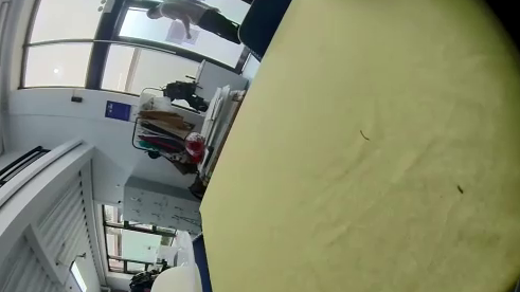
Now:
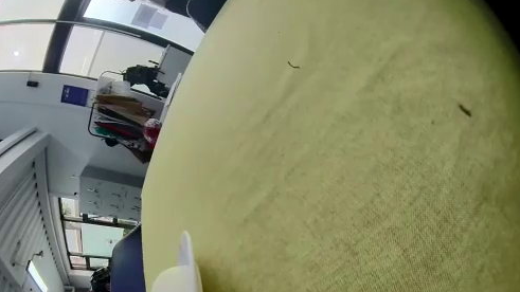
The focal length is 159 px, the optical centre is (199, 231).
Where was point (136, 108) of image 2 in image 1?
[177, 123]
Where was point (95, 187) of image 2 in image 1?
[138, 197]
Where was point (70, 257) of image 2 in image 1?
[109, 260]
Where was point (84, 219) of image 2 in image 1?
[125, 225]
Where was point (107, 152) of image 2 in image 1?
[150, 164]
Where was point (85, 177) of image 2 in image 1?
[129, 187]
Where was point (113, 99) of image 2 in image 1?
[156, 115]
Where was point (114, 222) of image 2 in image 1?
[153, 229]
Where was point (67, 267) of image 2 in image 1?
[105, 269]
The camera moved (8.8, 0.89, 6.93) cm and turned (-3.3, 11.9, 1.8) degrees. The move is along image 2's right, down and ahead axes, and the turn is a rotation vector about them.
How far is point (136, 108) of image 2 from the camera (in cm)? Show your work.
Same point in image 1: (177, 123)
Lens distortion: too large to triangulate
Depth by eye ≈ 181.7 cm
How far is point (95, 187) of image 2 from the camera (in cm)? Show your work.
Same point in image 1: (138, 197)
Lens distortion: too large to triangulate
Depth by eye ≈ 261.2 cm
